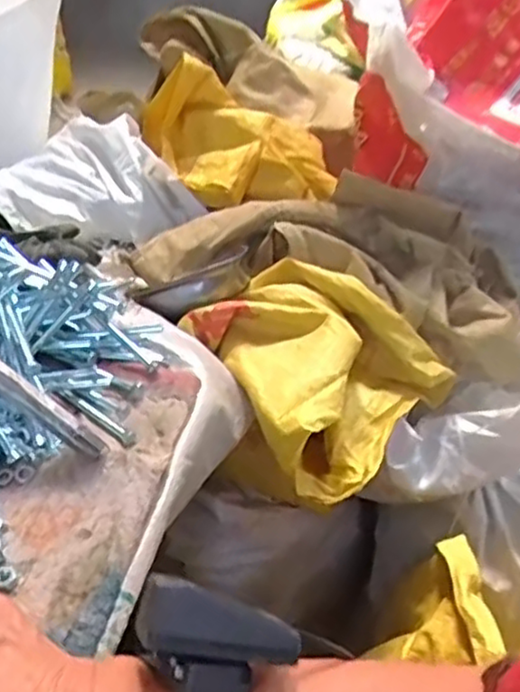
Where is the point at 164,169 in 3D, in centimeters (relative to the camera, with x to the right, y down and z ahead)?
(-11.7, -21.5, 84.3)

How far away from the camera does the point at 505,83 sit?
83.1 cm

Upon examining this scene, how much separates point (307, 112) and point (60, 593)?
2.558ft

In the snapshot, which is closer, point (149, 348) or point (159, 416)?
point (159, 416)

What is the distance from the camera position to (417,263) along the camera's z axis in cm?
75.4

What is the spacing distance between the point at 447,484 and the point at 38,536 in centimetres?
41.2

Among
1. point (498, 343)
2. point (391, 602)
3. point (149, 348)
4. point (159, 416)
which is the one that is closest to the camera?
point (159, 416)

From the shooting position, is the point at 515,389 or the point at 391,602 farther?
the point at 391,602

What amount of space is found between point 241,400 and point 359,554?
1.061ft

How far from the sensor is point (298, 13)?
2.055m

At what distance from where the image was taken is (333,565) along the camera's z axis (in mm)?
835

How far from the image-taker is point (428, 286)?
741 mm

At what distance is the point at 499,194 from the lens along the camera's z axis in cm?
79.7

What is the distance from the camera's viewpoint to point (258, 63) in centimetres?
98.2

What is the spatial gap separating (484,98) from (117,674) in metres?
0.776

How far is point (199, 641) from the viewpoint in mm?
297

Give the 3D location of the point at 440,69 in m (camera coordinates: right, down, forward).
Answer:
(0.202, -0.310, 0.798)

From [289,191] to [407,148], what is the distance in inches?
6.20

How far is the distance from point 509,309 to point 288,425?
32.8 centimetres

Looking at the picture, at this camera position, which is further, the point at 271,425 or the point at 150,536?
the point at 271,425

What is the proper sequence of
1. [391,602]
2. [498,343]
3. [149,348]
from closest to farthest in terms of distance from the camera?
[149,348] < [498,343] < [391,602]

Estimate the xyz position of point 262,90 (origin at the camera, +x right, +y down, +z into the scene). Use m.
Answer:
(0.003, -0.367, 1.007)

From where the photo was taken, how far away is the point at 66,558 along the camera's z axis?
1.344 ft
